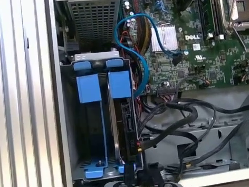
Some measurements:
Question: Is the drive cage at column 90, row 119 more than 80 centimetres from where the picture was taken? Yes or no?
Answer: No.

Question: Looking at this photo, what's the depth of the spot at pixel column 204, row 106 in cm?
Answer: Around 36.8 centimetres.

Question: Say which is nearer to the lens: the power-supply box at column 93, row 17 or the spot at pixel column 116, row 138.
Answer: The spot at pixel column 116, row 138.

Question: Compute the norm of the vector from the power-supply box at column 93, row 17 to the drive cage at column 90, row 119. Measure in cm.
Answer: I get 16.8 centimetres.

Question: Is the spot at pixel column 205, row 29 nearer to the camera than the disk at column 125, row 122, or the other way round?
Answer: The disk at column 125, row 122 is closest.

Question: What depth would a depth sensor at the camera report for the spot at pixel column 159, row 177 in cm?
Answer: About 11.7 centimetres.

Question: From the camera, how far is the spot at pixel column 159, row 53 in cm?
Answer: Roughly 36.0 centimetres from the viewpoint.

